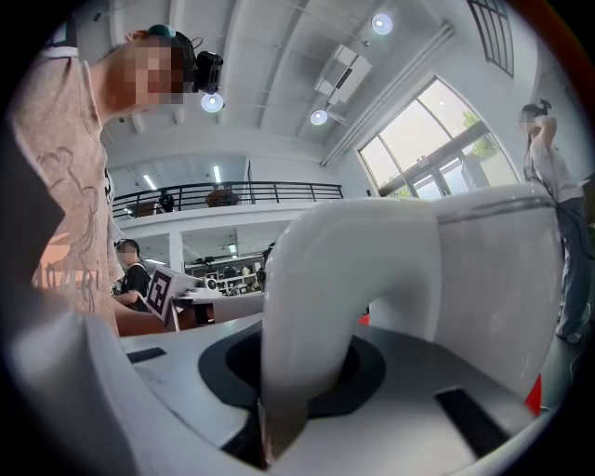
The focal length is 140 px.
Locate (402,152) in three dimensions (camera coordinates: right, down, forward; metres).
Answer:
(2.458, -2.021, 2.565)

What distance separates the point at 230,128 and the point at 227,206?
255.5 cm

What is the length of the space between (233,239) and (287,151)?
299.1cm

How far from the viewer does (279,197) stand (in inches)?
132.57

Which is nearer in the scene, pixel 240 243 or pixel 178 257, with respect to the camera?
pixel 178 257

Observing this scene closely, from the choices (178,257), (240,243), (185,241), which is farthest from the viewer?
(240,243)

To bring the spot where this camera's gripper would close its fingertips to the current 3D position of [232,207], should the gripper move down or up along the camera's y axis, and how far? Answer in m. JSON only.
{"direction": "up", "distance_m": 0.669}

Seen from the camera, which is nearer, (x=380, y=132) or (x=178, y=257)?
(x=178, y=257)

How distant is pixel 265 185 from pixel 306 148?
1.962 metres

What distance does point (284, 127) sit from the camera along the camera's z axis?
11.426ft

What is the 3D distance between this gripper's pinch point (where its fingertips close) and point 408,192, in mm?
3844

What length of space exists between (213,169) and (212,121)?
4.806ft

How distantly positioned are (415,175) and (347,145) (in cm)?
199.7

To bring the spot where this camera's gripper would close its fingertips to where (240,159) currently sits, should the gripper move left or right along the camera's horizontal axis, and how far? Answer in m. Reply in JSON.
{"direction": "left", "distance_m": 1.654}

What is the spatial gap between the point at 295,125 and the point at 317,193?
2188mm

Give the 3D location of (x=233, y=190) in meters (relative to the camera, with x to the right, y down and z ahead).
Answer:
(-1.530, -1.124, 3.075)

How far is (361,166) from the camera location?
334.1 centimetres

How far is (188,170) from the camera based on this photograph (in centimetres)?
333.3

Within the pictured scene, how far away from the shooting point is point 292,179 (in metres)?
3.607

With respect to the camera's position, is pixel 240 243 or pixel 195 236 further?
pixel 240 243

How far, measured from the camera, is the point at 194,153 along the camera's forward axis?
2.909 meters

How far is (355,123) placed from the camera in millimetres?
2814

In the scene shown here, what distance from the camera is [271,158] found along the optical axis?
3.612 meters

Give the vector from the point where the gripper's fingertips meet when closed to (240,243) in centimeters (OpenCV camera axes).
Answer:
(-171.5, 12.0, 389.1)

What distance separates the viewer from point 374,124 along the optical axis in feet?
8.859

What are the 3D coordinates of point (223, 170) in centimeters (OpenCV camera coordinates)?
(-229.8, -206.0, 379.3)

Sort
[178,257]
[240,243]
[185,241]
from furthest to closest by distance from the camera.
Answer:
1. [240,243]
2. [185,241]
3. [178,257]
